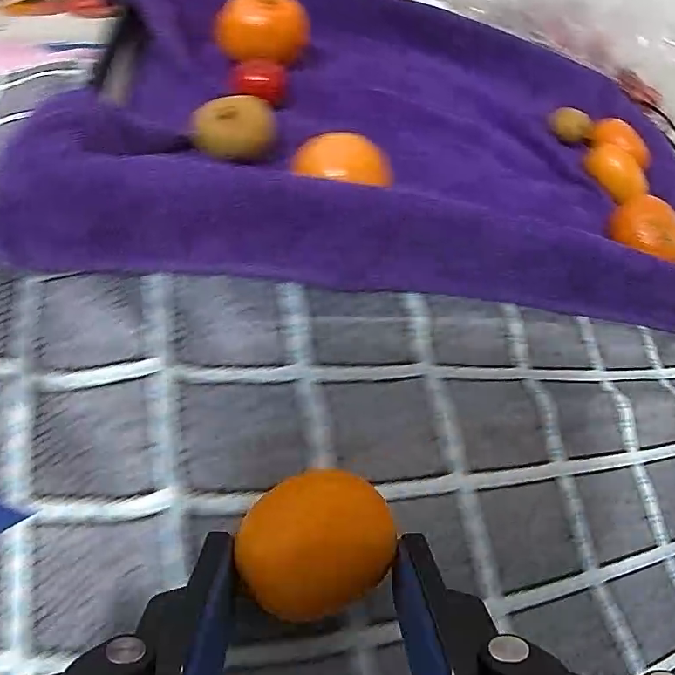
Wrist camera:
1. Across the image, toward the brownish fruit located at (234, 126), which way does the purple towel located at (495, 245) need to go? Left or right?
Left
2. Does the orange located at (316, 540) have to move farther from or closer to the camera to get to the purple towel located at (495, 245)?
Farther
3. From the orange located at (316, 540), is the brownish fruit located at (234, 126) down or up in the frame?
Up
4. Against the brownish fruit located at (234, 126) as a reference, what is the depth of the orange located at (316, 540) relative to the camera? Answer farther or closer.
Closer
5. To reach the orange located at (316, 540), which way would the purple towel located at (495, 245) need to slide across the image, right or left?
Left
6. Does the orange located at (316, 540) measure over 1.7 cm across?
Yes
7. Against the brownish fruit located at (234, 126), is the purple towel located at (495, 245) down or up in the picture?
Down
